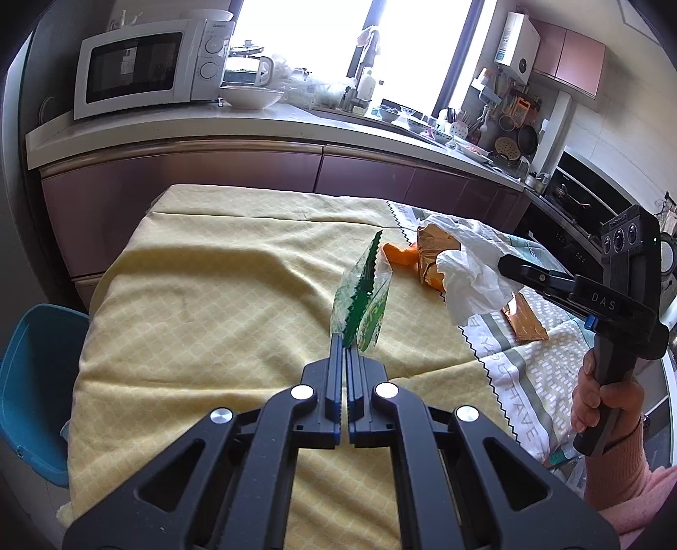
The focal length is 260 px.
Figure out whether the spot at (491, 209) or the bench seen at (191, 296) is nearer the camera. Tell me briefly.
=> The bench seen at (191, 296) is nearer the lens.
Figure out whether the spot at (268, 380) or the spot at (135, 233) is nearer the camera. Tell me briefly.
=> The spot at (268, 380) is nearer the lens.
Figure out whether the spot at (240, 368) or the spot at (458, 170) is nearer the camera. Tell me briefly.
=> The spot at (240, 368) is nearer the lens.
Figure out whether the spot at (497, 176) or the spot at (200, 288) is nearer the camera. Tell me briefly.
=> The spot at (200, 288) is nearer the lens.
